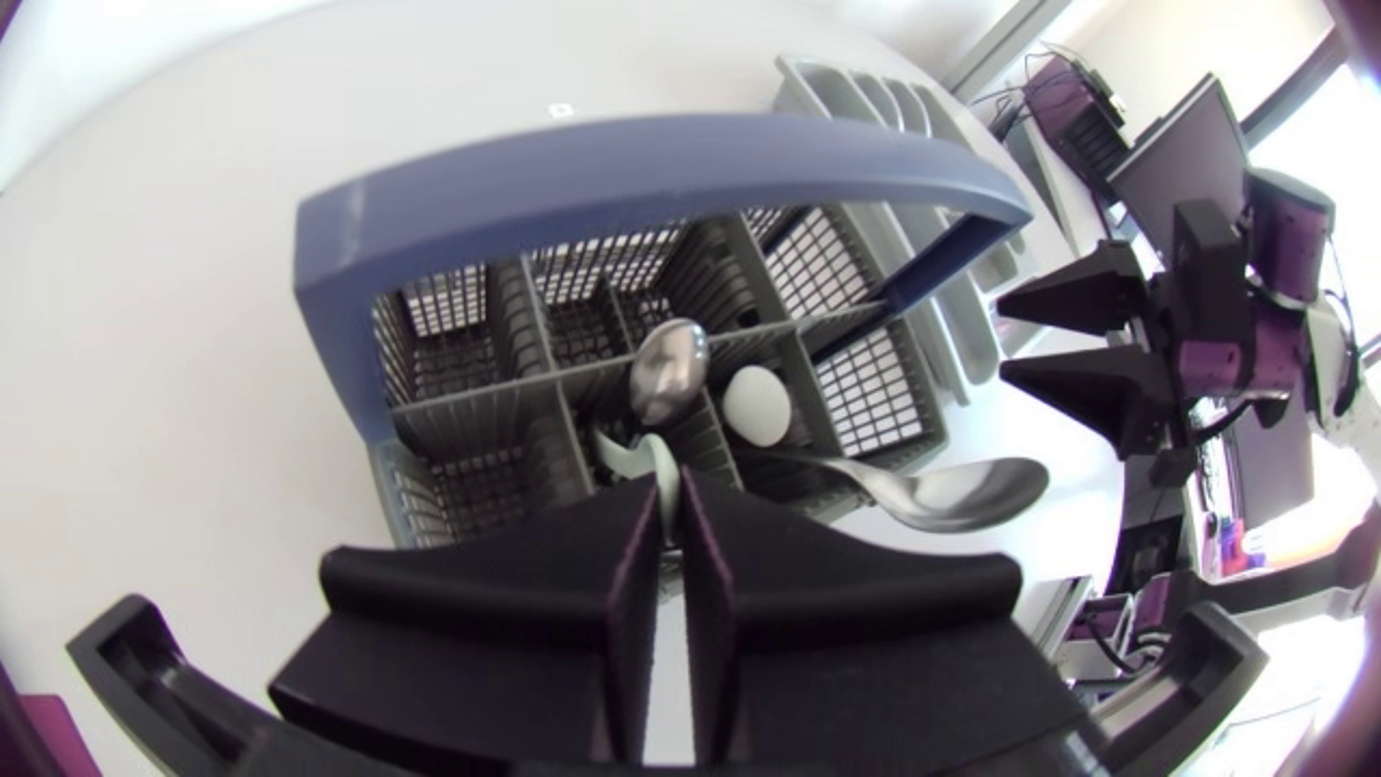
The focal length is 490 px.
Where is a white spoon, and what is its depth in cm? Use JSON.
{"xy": [758, 404], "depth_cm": 16.7}
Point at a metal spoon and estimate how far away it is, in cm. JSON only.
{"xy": [672, 370], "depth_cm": 16.2}
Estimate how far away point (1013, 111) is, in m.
1.005
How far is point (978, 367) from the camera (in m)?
0.390
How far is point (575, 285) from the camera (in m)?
0.251
